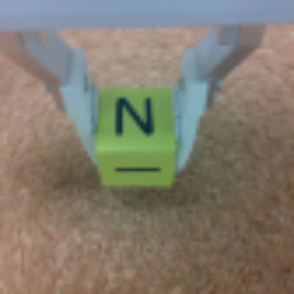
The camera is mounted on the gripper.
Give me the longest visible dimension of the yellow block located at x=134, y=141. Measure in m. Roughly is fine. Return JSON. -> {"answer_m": 0.05}
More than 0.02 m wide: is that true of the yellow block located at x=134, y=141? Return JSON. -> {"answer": true}
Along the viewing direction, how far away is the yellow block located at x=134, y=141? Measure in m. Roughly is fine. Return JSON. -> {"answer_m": 0.16}
